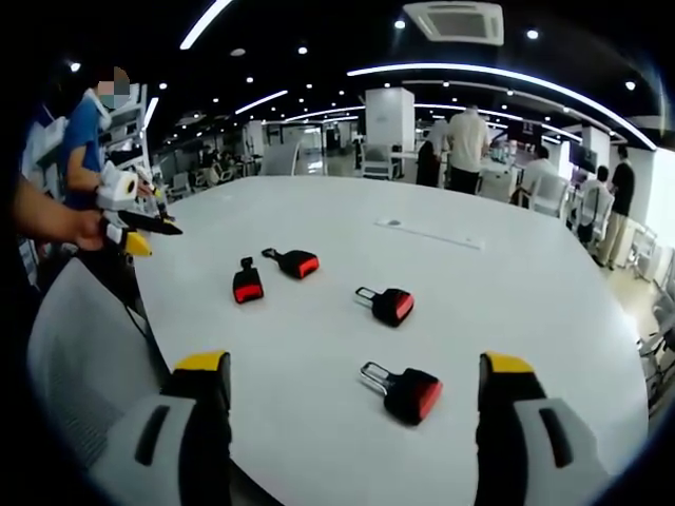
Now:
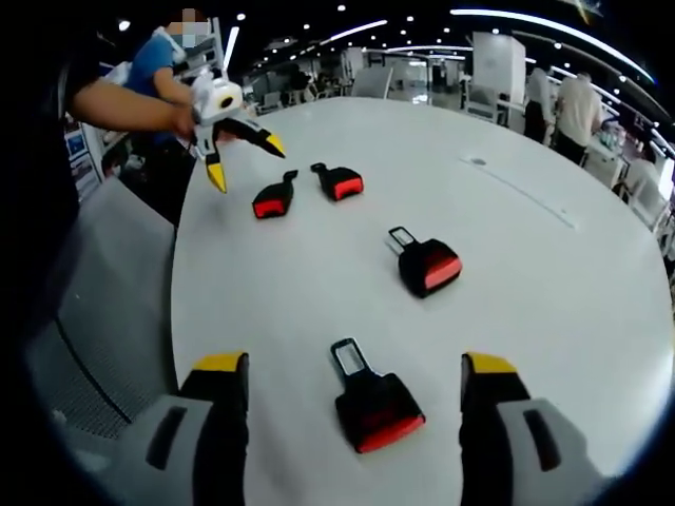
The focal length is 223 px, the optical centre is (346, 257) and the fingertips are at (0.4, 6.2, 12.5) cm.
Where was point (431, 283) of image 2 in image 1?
[400, 314]
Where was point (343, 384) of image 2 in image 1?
[381, 389]
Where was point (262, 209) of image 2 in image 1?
[242, 294]
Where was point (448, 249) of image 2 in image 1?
[402, 291]
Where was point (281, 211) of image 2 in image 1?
[260, 293]
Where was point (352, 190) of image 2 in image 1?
[312, 268]
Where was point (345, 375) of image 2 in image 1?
[380, 382]
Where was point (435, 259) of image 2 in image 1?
[398, 299]
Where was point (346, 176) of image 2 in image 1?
[304, 257]
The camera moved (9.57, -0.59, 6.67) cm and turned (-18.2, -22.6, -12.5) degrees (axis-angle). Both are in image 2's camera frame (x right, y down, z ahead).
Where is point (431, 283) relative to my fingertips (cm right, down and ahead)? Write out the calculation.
In image 1: (400, 314)
Lens distortion: small
Corrected for the turn = (400, 314) rotated by (18.2, 22.6, 12.5) degrees = (495, 268)
Disparity in x = 495 - 431 = 64 px
Pixels from centre = 495 - 346 = 149 px
Depth = (focal length * move right - pixels from centre * move ahead) / disparity = (223 * 9.57 - 149 * 6.67) / 64 = (2134.11 - 993.83) / 64 = 1140.28 / 64 = 17.8 cm
Right of the camera ~ 7.2 cm
Down from the camera ~ 2.2 cm
From the fingertips = (right, down, depth) - fingertips = (7.2, 2.2, 17.8) - (0.4, 6.2, 12.5) = (6.8, -4.0, 5.3) cm
Between the fingers? no
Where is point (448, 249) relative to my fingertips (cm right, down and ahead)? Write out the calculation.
In image 1: (402, 291)
Lens distortion: too large to triangulate
Depth ~ 19.4 cm
Right of the camera ~ 9.6 cm
Down from the camera ~ -0.8 cm
From the fingertips = (right, down, depth) - fingertips = (9.6, -0.8, 19.4) - (0.4, 6.2, 12.5) = (9.2, -7.0, 6.9) cm
Between the fingers? no
